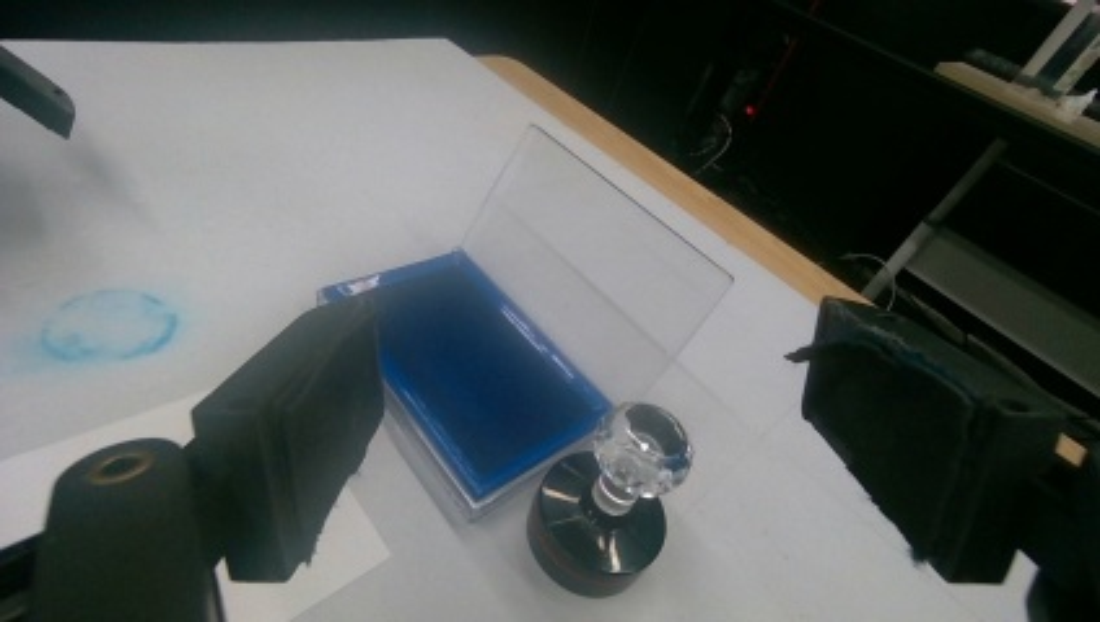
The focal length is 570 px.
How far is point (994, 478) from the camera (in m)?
0.06
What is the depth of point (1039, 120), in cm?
91.0
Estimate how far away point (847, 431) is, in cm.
8.7
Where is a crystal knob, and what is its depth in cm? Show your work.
Pixel: (644, 447)
Edge pixels: (596, 457), (690, 462)
Size in pixels = sqrt((690 - 596)^2 + (462 - 457)^2) = 94 px
Actual size ≈ 3.1 cm
Distance = focal length * actual size / size in pixels = 570 * 3.1 / 94 = 18.8 cm
